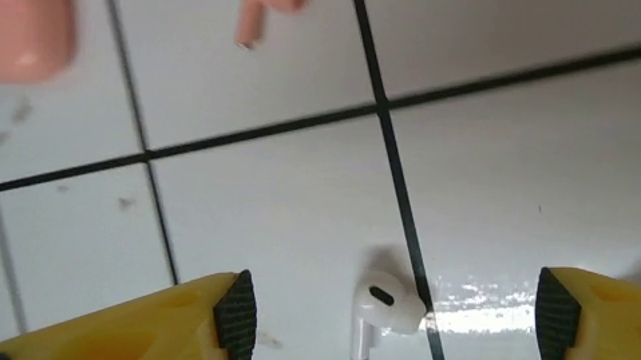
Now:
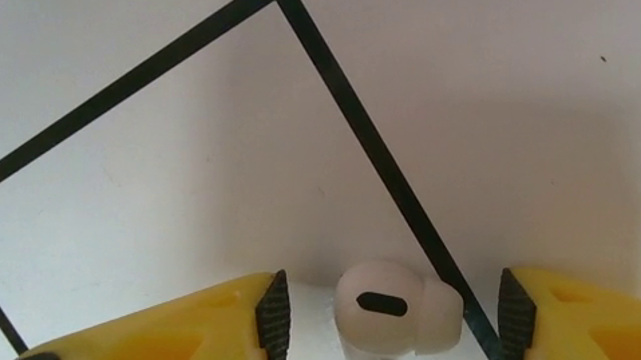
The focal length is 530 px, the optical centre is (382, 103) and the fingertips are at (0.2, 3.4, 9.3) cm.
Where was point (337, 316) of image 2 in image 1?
[355, 293]
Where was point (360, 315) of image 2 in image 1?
[368, 296]
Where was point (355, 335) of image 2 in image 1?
[361, 306]
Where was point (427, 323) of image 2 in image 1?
[402, 315]
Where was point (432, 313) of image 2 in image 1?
[406, 312]
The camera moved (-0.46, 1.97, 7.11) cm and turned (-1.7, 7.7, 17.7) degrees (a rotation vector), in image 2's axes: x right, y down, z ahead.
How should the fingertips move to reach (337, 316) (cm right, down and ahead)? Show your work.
In image 1: (355, 293)
Lens distortion: small
Without the rotation = (355, 293) rotated by (1.7, -7.7, -17.7) degrees = (342, 287)
Shift in y = 287 - 316 = -29 px
Pixels from centre = 287 - 103 = 184 px
Depth = (focal length * move down - pixels from centre * move ahead) / shift = (530 * 1.97 - 184 * 7.11) / (-29) = (1044.1 - 1308.24) / (-29) = -264.14 / (-29) = 9.1 cm
Right of the camera = (x - centre x) * depth / focal length = (337 - 382) * 9.1 / 530 = -0.8 cm
Down from the camera = (y - centre y) * depth / focal length = (316 - 103) * 9.1 / 530 = 3.7 cm
From the fingertips = (right, down, depth) - fingertips = (-0.8, 3.7, 9.1) - (0.2, 3.4, 9.3) = (-1.0, 0.3, -0.2) cm
Would the fingertips close on that exact spot? yes
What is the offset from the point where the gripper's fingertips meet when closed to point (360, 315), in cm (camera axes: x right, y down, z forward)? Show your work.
In image 1: (368, 296)
Lens distortion: small
Without the rotation = (368, 296) rotated by (1.7, -7.7, -17.7) degrees = (355, 286)
Shift in y = 286 - 315 = -29 px
Pixels from centre = 286 - 103 = 183 px
Depth = (focal length * move down - pixels from centre * move ahead) / shift = (530 * 1.97 - 183 * 7.11) / (-29) = (1044.1 - 1301.13) / (-29) = -257.03 / (-29) = 8.9 cm
Right of the camera = (x - centre x) * depth / focal length = (360 - 382) * 8.9 / 530 = -0.4 cm
Down from the camera = (y - centre y) * depth / focal length = (315 - 103) * 8.9 / 530 = 3.6 cm
From the fingertips = (right, down, depth) - fingertips = (-0.4, 3.6, 8.9) - (0.2, 3.4, 9.3) = (-0.6, 0.2, -0.4) cm
Would the fingertips close on that exact spot? yes
